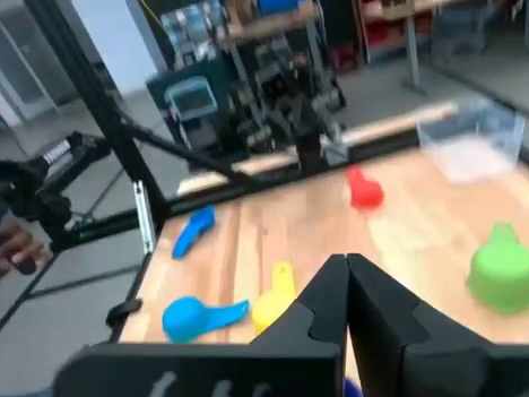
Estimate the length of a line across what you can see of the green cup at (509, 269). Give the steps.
Real size ≈ 7.8 cm
Edges: (486, 303), (526, 247)
Size in the image = √((526 - 486)² + (303 - 247)²) = 69 px
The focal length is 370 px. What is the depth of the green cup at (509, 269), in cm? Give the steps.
Distance = focal length · real size / size in the image = 370 · 7.8 / 69 = 41.8 cm
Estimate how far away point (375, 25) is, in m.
3.673
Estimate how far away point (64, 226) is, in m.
0.811
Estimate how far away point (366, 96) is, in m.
3.421
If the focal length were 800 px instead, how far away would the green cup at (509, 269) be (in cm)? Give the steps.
Distance = focal length · real size / size in the image = 800 · 7.8 / 69 = 90.4 cm
